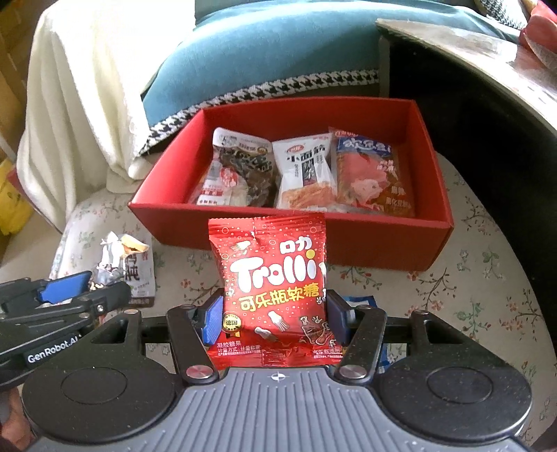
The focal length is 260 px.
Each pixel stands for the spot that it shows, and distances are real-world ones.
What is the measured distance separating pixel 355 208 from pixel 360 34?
28.1 centimetres

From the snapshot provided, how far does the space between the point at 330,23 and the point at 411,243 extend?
32.6cm

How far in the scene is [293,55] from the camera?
29.2cm

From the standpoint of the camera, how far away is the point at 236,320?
0.411ft

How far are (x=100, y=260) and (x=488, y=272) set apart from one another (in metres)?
0.449

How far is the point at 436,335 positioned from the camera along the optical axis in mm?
73

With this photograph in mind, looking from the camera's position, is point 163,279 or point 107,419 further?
point 163,279

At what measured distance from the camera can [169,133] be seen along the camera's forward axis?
0.326 metres

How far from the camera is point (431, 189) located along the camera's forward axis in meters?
0.187

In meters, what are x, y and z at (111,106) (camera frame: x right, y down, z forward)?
(-0.232, -0.181, 0.275)

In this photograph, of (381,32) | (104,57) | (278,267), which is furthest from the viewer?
(381,32)

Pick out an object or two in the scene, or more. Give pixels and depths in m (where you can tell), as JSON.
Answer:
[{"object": "red Trolli bag", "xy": [271, 284], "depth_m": 0.133}, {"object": "red box", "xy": [371, 240], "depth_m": 0.182}, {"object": "blue wrapper", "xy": [360, 300]}]

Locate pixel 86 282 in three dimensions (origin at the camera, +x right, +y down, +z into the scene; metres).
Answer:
(-0.162, 0.040, 0.174)

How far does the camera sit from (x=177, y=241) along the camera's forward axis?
0.260 meters

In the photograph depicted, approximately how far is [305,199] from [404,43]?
0.255m

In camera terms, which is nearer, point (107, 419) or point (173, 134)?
point (107, 419)

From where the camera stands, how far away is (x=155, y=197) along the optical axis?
0.843ft

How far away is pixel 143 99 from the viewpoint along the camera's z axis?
0.296 meters
